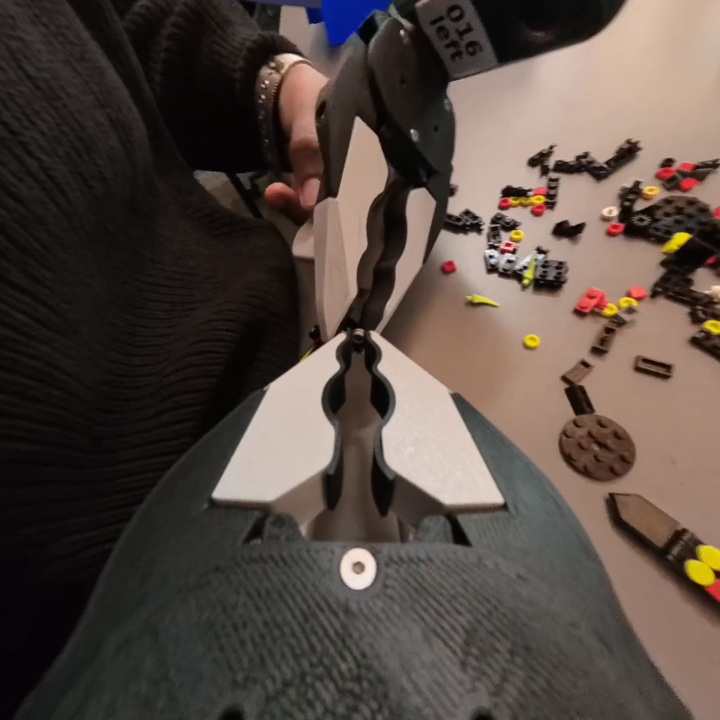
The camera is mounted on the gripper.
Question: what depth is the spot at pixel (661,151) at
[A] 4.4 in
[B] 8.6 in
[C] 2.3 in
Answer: B

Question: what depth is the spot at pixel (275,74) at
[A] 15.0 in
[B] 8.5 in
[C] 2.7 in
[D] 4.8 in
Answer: B

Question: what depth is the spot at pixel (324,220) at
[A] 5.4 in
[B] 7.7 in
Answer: A

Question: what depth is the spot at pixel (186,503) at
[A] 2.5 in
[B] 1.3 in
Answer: A

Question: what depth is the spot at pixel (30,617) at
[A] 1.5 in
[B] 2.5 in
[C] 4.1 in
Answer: C

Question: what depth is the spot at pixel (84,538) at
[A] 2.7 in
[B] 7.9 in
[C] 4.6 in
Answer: C

